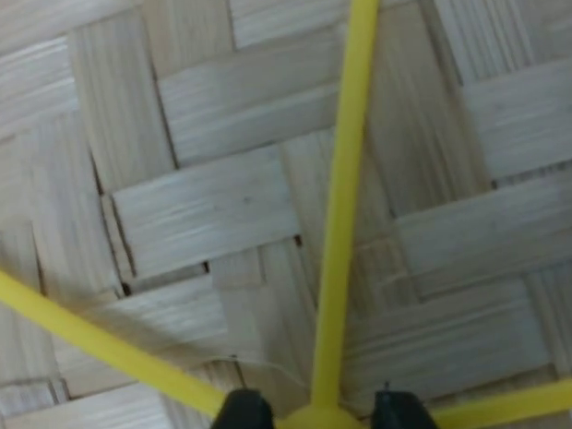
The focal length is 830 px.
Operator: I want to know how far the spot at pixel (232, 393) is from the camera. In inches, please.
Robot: 4.5
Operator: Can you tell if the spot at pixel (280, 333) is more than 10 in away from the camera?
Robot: no
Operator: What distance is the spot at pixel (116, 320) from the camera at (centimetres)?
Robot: 12.8
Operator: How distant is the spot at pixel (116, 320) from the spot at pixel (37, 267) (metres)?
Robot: 0.016
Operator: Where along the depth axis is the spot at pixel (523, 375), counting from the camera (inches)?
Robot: 4.6
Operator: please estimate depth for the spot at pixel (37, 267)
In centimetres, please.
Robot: 13.1
